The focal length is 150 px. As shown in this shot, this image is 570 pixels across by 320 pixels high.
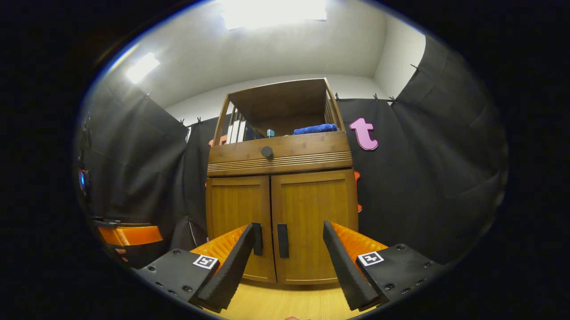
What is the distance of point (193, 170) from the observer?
105.0 centimetres

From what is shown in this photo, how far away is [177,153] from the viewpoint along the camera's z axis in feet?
3.356

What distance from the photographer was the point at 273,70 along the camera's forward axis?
1.869 m

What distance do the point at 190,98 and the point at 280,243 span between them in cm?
319.8

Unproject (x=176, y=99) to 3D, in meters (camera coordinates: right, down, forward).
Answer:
(-2.346, -1.550, 2.063)

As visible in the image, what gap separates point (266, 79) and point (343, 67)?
1.342 m

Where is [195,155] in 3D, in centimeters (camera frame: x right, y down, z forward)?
(-81.4, -8.4, 109.6)

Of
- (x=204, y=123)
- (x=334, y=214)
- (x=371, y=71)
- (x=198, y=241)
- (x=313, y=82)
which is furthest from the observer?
(x=371, y=71)

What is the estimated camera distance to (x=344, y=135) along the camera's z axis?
0.479 m

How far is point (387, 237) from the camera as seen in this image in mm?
652

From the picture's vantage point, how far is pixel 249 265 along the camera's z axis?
0.403 meters

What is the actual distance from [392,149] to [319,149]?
0.737 metres

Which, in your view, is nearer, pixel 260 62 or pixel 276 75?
pixel 260 62

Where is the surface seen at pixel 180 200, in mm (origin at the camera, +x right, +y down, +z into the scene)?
(-892, 351, 923)

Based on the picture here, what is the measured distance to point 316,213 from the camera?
0.418 metres

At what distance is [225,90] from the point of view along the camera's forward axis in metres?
2.026

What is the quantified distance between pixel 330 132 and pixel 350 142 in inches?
19.05

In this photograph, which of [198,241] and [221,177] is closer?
[221,177]

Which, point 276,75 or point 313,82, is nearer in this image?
point 313,82

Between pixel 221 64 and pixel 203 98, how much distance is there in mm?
826

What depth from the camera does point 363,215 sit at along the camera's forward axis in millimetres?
753

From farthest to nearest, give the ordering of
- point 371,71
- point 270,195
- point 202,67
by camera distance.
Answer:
point 371,71
point 202,67
point 270,195

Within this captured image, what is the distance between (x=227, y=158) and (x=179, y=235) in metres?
0.975
